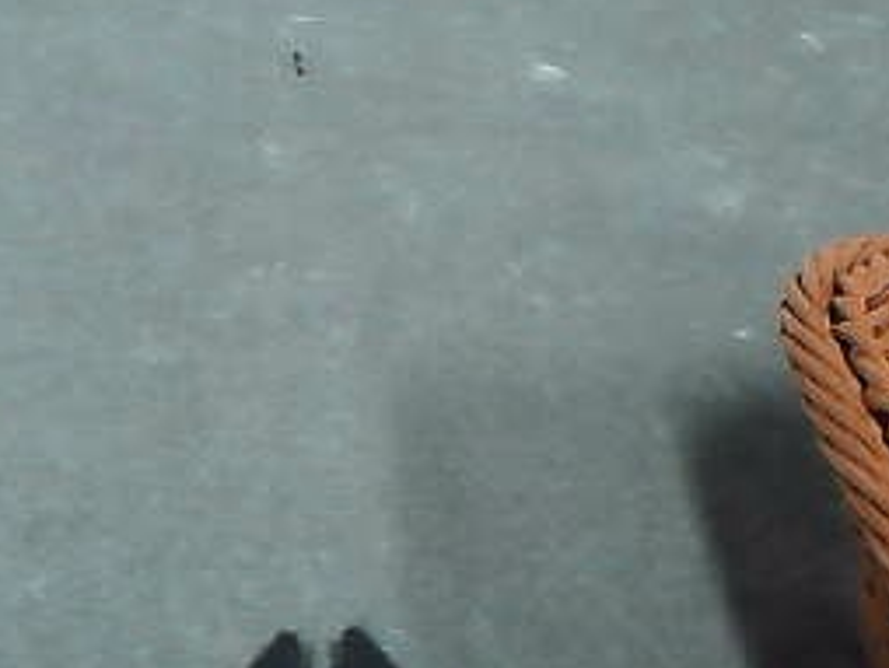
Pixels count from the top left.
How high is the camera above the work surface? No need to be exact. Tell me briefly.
It's 213mm up.
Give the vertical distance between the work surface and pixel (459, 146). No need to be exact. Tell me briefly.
It's 0mm up.
